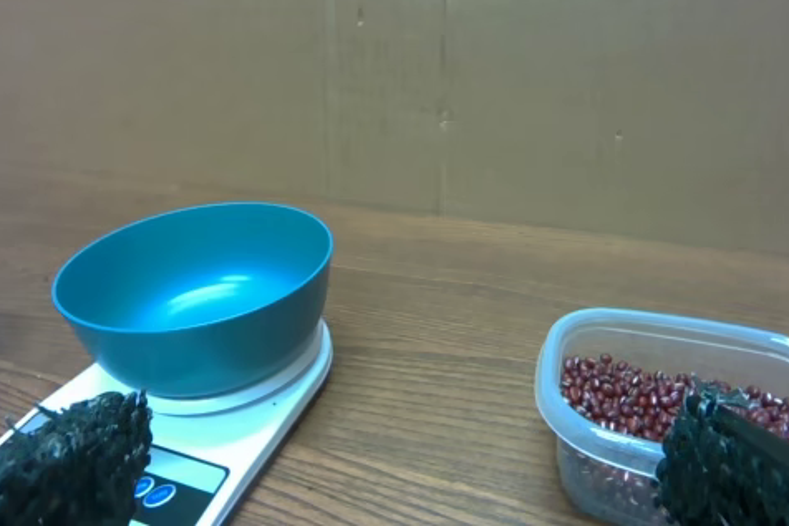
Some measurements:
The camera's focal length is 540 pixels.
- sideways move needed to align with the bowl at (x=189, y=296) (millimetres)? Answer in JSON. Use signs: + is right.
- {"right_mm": -172}
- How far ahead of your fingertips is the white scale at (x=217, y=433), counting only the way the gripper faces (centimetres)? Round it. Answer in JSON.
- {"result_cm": 16}
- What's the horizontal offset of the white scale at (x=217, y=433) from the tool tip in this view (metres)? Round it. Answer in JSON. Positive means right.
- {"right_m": -0.12}
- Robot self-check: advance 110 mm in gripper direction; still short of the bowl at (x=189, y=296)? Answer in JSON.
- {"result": true}
